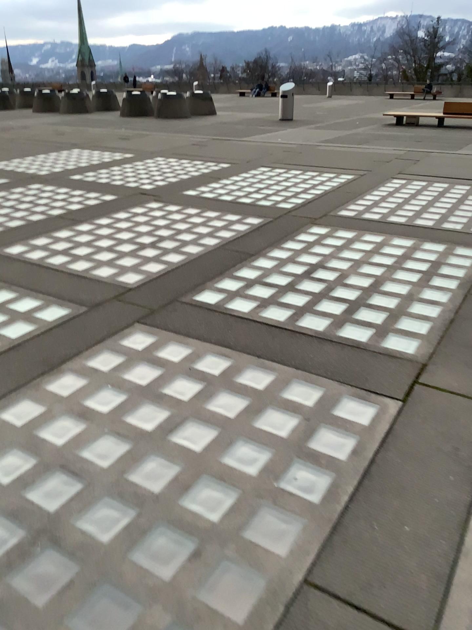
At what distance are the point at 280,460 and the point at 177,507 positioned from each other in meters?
0.47

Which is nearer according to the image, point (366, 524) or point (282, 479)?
point (366, 524)

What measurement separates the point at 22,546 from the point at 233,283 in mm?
2441

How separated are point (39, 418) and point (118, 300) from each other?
4.35 ft

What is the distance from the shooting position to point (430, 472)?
2.06 m

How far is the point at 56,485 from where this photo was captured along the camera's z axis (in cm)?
202

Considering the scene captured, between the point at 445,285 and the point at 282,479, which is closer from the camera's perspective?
the point at 282,479

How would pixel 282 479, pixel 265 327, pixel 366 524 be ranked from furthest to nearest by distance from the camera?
1. pixel 265 327
2. pixel 282 479
3. pixel 366 524

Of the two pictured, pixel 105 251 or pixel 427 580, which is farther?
pixel 105 251

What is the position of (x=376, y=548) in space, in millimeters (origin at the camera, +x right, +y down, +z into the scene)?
(468, 797, 1729)

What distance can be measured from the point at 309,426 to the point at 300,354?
0.63m

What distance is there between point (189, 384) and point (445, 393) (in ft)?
4.15

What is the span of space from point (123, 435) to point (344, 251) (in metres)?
2.79

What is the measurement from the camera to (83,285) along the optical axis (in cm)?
384

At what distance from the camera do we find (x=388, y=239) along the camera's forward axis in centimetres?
469

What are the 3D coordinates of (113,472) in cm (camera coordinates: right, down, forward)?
(-48, 65, 207)

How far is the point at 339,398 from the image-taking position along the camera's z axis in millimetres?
2539

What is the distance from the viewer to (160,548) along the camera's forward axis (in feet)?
5.72

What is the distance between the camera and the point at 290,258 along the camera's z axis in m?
4.31

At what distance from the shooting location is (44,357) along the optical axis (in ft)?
9.54

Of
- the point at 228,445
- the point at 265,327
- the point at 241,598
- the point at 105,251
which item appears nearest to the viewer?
the point at 241,598

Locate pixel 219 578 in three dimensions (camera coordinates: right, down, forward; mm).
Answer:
(-51, 846, 1635)

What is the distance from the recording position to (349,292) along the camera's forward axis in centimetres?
369
